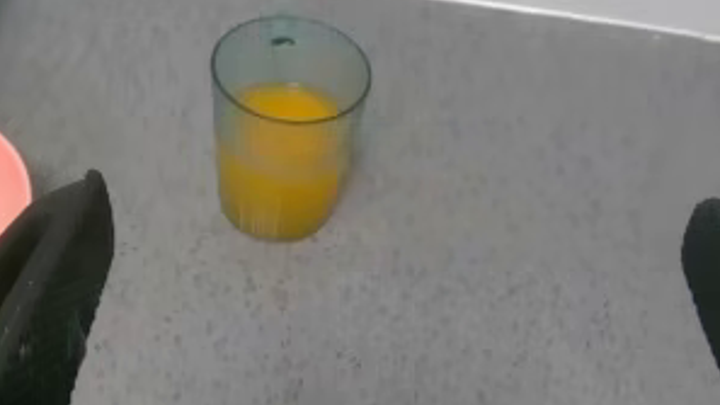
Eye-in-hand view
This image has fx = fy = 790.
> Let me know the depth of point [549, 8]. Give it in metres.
0.67 metres.
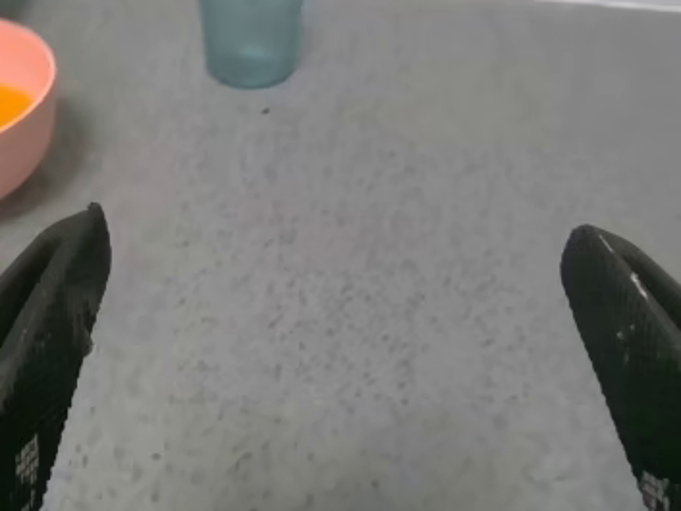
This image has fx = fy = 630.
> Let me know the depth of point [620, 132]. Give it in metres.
0.50 metres.
